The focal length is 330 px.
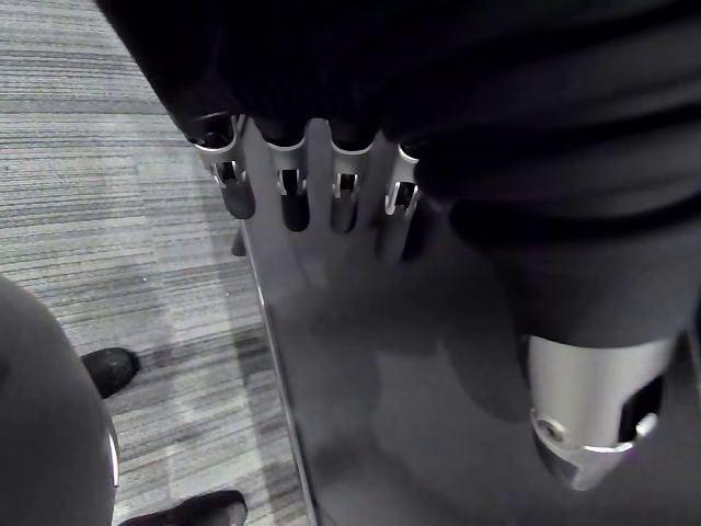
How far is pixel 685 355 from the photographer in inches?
2.70

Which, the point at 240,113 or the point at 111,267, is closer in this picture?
the point at 240,113

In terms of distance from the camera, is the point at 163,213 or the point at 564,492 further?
the point at 163,213

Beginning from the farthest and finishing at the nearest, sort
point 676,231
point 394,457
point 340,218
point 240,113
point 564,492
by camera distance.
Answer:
point 394,457 > point 340,218 > point 564,492 > point 240,113 > point 676,231

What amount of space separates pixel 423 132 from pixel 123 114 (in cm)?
70.4

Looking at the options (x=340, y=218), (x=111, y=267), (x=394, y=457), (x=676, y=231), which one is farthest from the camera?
(x=111, y=267)

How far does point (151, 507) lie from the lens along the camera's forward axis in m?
0.501

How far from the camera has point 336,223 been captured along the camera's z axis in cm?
15.1

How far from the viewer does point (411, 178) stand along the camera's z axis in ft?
0.355

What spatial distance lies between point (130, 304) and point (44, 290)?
112mm

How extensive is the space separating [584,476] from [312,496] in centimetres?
31.4

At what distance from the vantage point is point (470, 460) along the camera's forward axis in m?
0.131

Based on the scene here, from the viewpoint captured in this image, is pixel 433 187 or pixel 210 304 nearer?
pixel 433 187

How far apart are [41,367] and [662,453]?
11.15 inches

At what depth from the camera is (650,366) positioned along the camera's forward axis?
0.061 meters

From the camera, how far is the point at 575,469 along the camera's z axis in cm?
7.9

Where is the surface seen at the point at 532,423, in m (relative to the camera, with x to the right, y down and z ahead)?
(0.043, 0.038, 0.082)

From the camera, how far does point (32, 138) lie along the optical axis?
50.3 centimetres

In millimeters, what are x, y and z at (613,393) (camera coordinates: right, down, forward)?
(50, 24, 64)

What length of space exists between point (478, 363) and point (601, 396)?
0.178ft

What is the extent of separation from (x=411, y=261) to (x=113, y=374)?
544 mm

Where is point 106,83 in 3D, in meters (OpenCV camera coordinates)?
(-0.434, -0.322, 0.562)

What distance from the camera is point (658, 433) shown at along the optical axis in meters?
0.070
